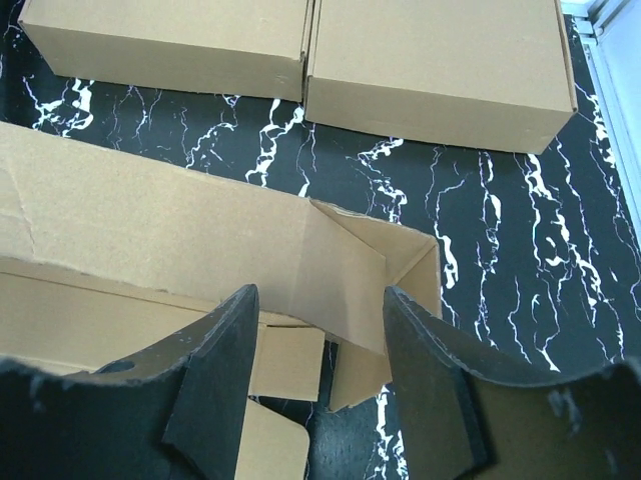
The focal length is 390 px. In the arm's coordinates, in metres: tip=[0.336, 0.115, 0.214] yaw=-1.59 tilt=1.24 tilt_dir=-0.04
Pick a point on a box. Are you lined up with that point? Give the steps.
Box: pixel (453, 72)
Going straight down, the gripper lands at: (309, 347)
Offset right in the picture ≈ 0.135 m
Offset up in the picture ≈ 0.252 m
Picture right, in the arm's axes = (cos(yaw), sin(yaw)) = (cos(-1.59), sin(-1.59)) = (-0.019, -1.000)
Picture up, in the arm's axes = (-sin(yaw), cos(yaw)) = (1.000, -0.019)
Move = offset right × picture right + offset up × picture up = 0.135 × (-0.019, -1.000) + 0.252 × (1.000, -0.019) = (0.249, -0.140) m
Target = tip + move = (0.336, 0.115) + (0.249, -0.140) = (0.585, -0.025) m
Distance to move = √(0.249² + (-0.140)²) = 0.286 m
Lined up (within 0.02 m)? 0.286 ≥ 0.02, so no
